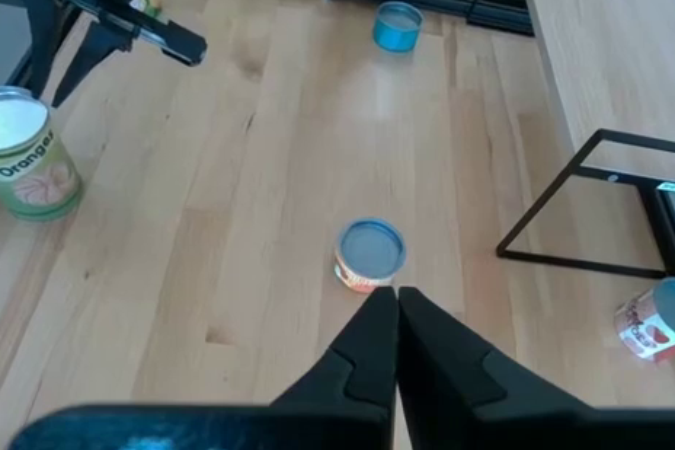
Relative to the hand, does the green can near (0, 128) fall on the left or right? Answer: left
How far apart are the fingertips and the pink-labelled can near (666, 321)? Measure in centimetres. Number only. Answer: 42.5
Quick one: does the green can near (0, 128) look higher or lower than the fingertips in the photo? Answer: higher
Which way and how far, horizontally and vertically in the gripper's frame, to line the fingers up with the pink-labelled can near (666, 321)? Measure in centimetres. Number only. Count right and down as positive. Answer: 28.4, 16.8
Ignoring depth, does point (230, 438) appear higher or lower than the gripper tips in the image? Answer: lower
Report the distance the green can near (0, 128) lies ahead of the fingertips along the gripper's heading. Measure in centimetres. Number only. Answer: 26.6
